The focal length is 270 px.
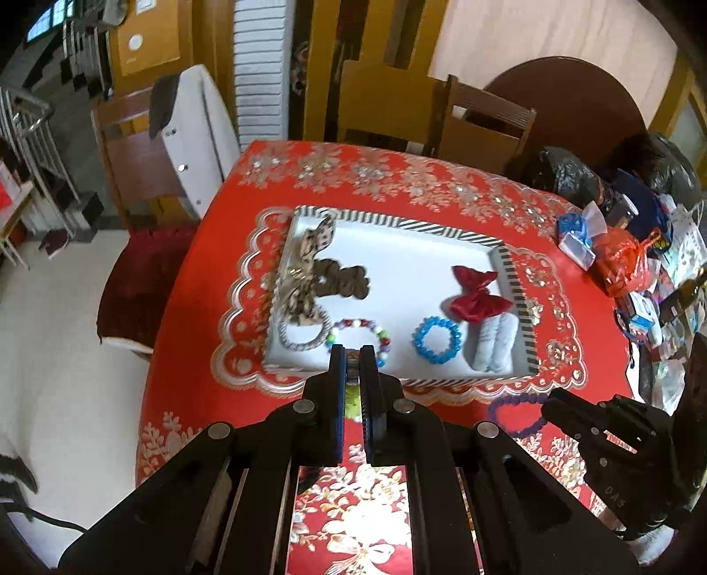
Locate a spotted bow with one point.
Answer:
(309, 261)

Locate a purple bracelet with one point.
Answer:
(507, 405)

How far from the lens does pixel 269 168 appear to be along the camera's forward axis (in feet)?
1.536

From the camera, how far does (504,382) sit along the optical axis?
28.6 cm

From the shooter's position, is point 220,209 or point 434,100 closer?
point 220,209

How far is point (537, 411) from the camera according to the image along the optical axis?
0.282 metres

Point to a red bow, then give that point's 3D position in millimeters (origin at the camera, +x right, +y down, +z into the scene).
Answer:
(474, 294), at (166, 7, 338)

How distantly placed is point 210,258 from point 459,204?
449mm

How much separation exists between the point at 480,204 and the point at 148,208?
1681 mm

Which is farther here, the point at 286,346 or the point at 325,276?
the point at 325,276

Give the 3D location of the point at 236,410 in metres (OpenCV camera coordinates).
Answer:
(-0.119, 0.127, 0.247)

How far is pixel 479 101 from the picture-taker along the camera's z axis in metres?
0.692

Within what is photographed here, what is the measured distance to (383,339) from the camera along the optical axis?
308mm

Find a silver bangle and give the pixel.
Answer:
(285, 340)

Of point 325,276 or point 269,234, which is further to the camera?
point 269,234

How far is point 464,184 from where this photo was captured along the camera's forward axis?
0.534m

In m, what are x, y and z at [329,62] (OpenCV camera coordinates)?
(-0.073, -0.790, 0.706)

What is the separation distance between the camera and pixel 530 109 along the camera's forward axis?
28.95 inches

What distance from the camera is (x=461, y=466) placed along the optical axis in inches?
2.46

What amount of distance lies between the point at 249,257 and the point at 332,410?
0.312 m

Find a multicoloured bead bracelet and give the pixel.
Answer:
[379, 334]

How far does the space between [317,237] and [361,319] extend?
0.361 ft

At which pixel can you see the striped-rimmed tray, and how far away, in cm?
[514, 283], 35.5 cm
